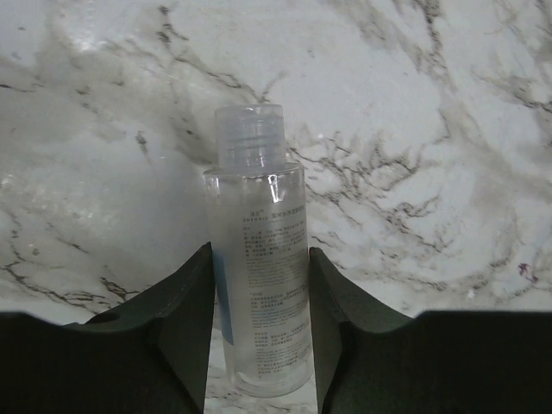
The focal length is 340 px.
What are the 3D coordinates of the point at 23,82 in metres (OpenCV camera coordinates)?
(-0.099, -0.050, 0.129)

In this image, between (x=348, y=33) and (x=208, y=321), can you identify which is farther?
(x=348, y=33)

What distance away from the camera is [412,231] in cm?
19.9

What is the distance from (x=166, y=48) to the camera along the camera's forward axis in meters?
0.141

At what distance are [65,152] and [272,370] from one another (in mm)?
123

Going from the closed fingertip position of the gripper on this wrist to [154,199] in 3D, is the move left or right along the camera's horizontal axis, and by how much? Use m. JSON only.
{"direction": "left", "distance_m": 0.049}

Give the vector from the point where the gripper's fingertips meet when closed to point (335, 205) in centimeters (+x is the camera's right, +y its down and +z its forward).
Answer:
(3.7, -2.2, 3.1)

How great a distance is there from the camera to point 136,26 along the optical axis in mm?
136

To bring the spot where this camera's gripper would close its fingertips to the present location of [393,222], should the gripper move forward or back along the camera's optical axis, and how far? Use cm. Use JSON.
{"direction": "forward", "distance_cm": 4.4}

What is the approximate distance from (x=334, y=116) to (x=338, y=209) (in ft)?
0.157

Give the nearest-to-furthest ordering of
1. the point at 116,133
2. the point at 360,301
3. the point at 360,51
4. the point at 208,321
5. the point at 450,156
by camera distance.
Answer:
the point at 360,301
the point at 208,321
the point at 116,133
the point at 360,51
the point at 450,156

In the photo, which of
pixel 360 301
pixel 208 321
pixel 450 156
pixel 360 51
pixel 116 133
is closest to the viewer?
pixel 360 301

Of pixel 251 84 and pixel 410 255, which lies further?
pixel 410 255

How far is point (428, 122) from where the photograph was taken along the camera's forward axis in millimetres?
186

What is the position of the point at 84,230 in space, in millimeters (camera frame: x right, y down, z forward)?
(-85, 9, 147)

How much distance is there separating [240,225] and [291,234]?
0.065 ft

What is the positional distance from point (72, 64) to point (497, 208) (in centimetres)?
24.3

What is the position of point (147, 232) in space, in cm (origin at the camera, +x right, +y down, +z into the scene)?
(-6.0, 1.0, 15.5)

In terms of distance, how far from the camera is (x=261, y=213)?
123mm

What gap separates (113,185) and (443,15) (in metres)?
0.185

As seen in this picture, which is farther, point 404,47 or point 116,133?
point 404,47

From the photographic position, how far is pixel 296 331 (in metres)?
0.138

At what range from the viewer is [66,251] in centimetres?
14.6

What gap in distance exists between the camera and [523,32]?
19.1cm

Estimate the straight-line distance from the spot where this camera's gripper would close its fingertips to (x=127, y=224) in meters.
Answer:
0.063

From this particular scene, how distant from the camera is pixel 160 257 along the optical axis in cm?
15.9

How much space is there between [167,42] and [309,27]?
2.53 inches
